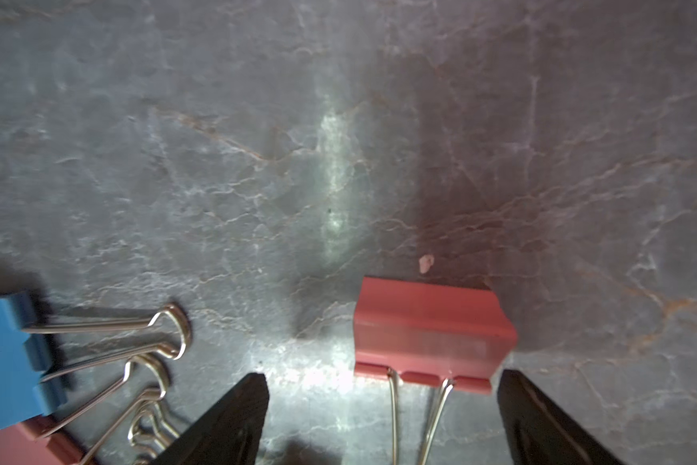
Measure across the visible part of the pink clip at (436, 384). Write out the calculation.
Actual size ≈ 4.9 cm
Opposite edges: (355, 375), (491, 391)
Size in the image = sqrt((491 - 355)^2 + (391 - 375)^2) = 137 px
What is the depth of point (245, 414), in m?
0.083
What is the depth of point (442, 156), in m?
0.097
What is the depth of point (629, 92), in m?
0.089
